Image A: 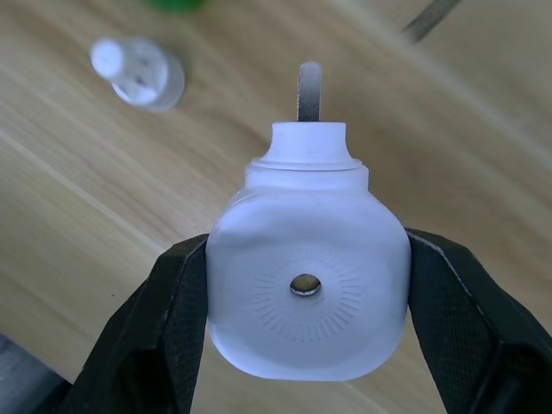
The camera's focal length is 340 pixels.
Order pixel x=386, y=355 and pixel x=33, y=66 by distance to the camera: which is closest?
pixel x=386, y=355
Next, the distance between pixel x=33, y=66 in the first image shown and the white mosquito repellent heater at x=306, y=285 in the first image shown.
16.0 cm
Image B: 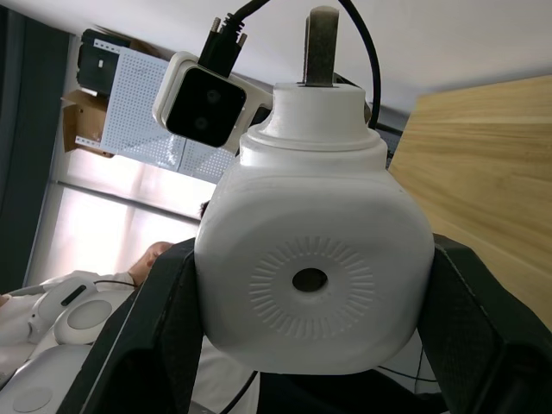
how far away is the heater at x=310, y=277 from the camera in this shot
8.3 cm
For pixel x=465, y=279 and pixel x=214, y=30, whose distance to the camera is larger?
pixel x=214, y=30
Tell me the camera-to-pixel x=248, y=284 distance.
8.0 cm
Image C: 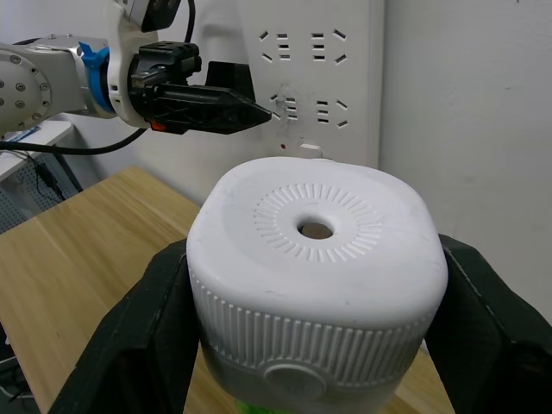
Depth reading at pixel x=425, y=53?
18.5 cm
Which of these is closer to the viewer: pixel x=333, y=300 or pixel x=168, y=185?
pixel x=333, y=300
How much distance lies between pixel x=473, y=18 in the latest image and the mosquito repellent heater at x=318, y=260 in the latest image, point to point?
16.4 cm
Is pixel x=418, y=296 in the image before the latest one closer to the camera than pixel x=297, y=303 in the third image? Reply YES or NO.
NO
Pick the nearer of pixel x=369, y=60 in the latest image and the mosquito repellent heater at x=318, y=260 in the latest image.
the mosquito repellent heater at x=318, y=260 in the latest image
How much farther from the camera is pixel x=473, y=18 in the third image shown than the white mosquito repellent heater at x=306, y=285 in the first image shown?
7.0 cm
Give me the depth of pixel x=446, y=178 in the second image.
46.3 cm
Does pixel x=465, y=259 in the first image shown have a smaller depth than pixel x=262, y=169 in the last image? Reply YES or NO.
YES
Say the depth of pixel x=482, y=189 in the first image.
14.7 cm
